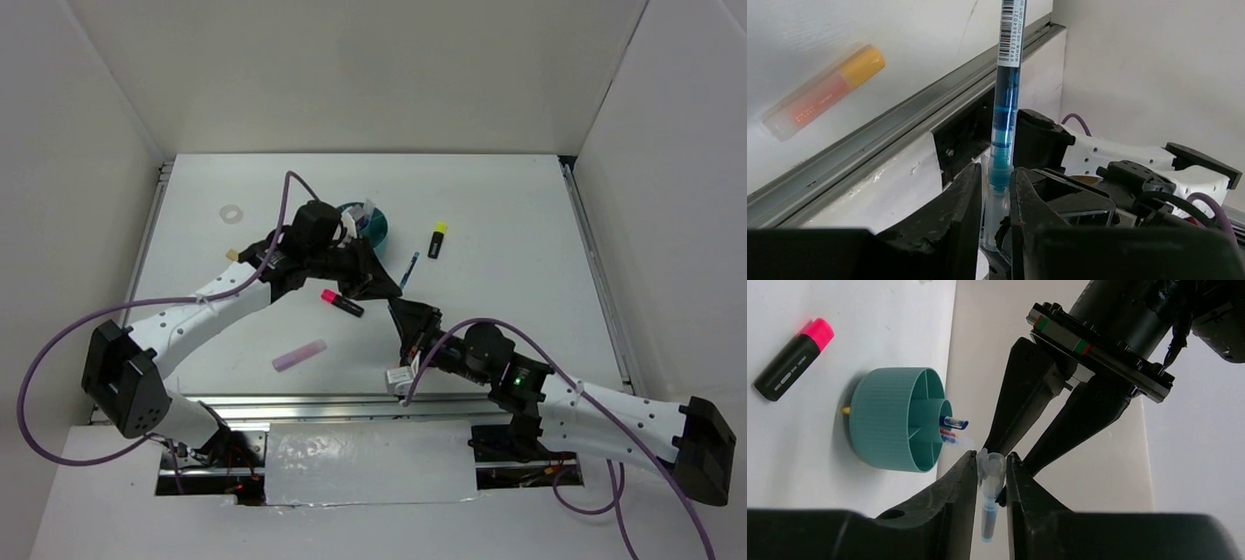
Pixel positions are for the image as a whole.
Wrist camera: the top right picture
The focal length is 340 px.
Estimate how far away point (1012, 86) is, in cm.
13.7
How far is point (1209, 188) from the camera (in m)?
0.43
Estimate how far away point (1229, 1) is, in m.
0.51
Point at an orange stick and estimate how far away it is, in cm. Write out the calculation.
Pixel: (819, 92)
Endpoints: (770, 131), (879, 49)
Apparent span = sqrt((879 - 770)^2 + (131 - 49)^2) = 136 px
Physical span ≈ 11.8 cm
Depth = focal length * physical span / apparent span = 340 * 11.8 / 136 = 29.5 cm
